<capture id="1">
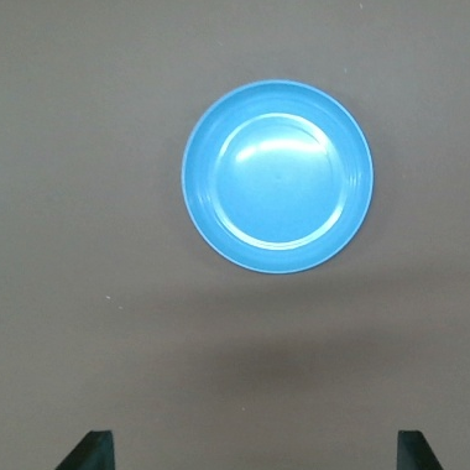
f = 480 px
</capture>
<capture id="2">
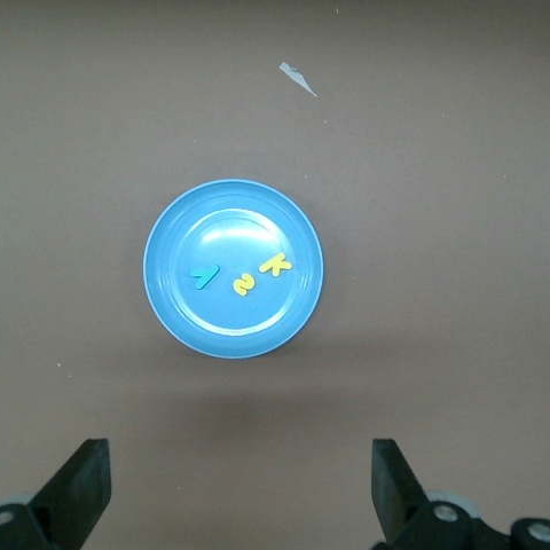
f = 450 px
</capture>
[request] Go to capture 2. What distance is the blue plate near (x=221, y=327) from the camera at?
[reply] Roughly 0.504 m.
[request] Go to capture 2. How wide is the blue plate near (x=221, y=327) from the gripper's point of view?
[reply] Roughly 0.198 m.
